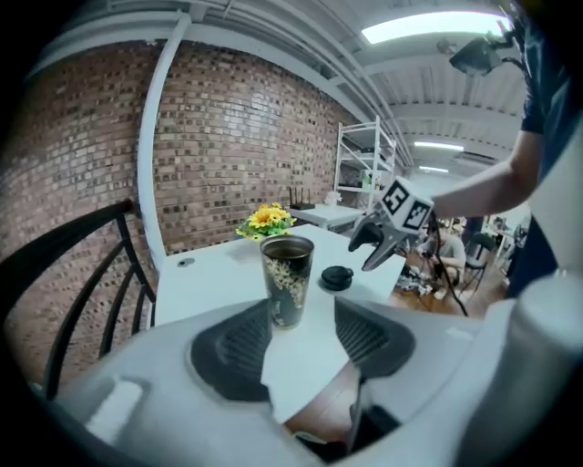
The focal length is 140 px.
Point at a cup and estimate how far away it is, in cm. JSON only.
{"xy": [287, 280], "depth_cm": 18.2}
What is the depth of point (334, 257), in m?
0.50
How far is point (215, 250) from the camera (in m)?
0.50
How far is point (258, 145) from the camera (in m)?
1.11
